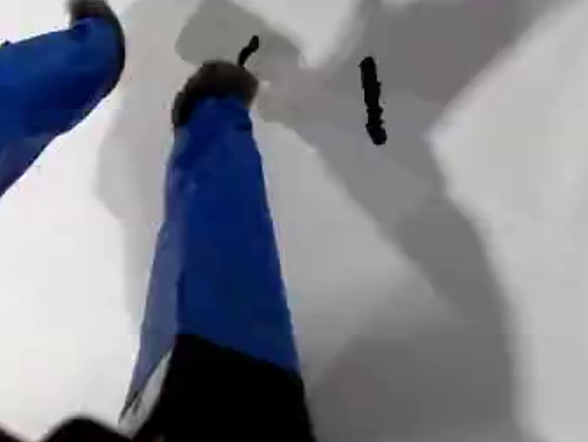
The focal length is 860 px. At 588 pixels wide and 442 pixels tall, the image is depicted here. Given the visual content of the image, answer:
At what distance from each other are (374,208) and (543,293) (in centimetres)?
3.5

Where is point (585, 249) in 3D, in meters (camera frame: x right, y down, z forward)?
(0.053, 0.005, 0.169)

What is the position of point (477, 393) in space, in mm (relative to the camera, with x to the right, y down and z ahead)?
(37, 35, 186)

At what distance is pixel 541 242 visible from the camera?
0.562 feet

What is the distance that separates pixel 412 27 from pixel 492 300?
0.06 m

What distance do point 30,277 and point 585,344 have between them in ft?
0.42

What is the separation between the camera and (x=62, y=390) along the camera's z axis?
0.23 meters

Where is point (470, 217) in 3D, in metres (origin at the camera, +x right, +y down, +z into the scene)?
(0.034, -0.001, 0.175)

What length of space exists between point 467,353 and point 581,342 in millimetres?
21

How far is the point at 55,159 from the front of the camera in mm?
204

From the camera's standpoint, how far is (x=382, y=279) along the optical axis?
0.18m

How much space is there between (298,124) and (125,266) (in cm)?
5.8

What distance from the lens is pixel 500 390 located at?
18.3 cm

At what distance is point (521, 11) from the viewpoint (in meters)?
0.16

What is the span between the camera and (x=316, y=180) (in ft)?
0.60

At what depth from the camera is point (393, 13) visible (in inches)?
6.58

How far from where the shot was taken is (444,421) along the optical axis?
0.19m

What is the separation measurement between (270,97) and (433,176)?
0.121ft
